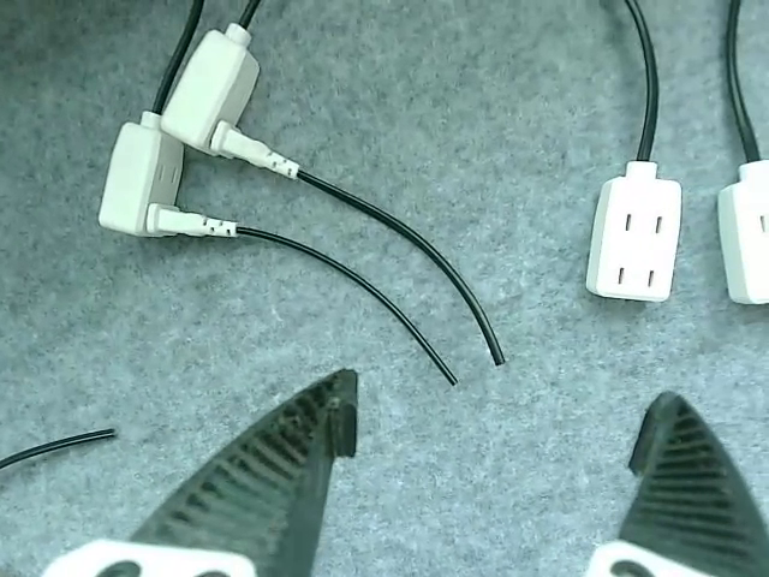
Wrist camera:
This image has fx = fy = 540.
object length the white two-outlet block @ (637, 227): 0.056 m.
